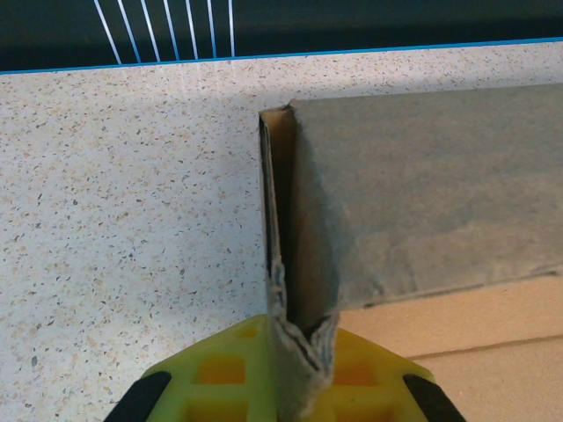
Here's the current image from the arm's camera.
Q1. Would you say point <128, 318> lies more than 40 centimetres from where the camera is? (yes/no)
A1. No

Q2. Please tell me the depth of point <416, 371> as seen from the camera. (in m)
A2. 0.063 metres

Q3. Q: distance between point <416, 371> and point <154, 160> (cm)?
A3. 24.9 centimetres

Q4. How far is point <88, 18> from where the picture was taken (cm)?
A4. 29.0 centimetres

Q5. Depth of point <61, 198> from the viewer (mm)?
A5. 247 millimetres

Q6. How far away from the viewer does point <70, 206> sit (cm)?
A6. 24.4 centimetres

